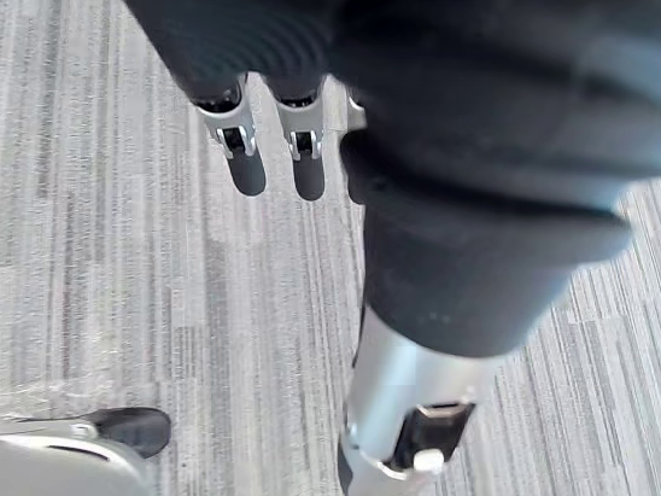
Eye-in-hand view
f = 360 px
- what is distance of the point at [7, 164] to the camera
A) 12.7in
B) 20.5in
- B) 20.5in
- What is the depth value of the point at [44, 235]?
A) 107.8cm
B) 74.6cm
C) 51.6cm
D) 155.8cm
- C) 51.6cm
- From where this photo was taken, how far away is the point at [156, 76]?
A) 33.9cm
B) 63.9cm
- B) 63.9cm
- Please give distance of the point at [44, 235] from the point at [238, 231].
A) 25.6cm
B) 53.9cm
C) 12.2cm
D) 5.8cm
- A) 25.6cm
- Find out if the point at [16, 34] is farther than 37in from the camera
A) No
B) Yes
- A) No
